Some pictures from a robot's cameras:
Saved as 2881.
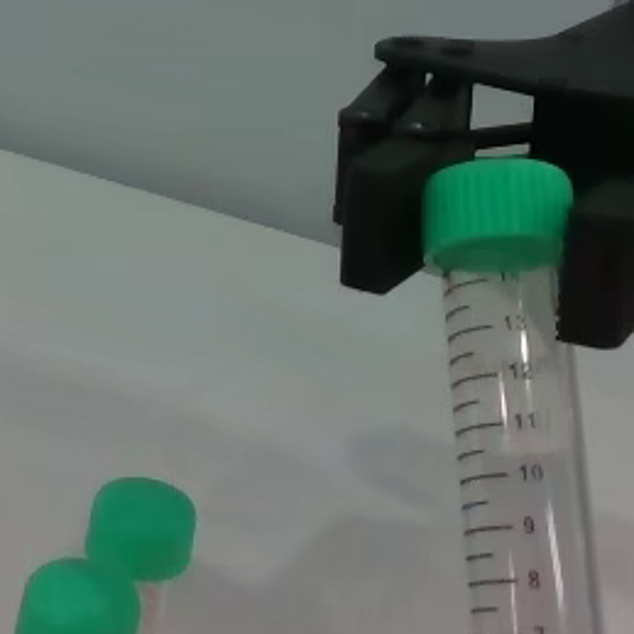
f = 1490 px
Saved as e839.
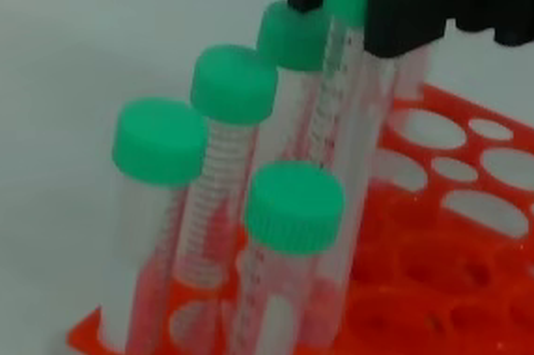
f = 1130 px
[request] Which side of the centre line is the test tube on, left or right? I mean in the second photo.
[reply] Left.
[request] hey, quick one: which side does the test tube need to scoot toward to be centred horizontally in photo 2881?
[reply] Right.
